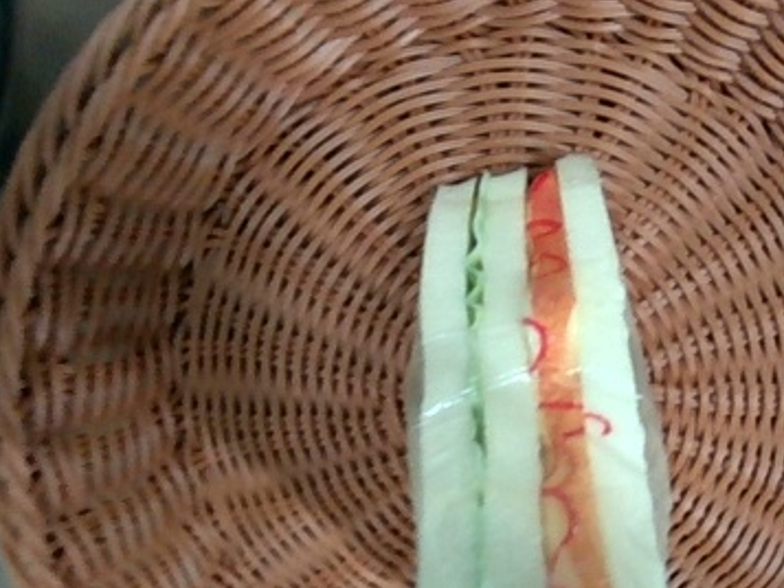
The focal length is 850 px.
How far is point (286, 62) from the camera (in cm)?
23.9
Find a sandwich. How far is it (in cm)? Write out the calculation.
Position in the image: (539, 488)
Endpoints: (411, 484), (661, 472)
Size in the image = √((661 − 411)² + (484 − 472)²) = 250 px
Actual size ≈ 5.5 cm
Distance from the camera = focal length × actual size ÷ size in the image = 850 × 5.5 ÷ 250 = 18.7 cm
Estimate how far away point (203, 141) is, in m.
0.242
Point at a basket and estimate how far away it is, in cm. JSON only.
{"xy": [189, 222], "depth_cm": 25.6}
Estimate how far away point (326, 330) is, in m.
0.262
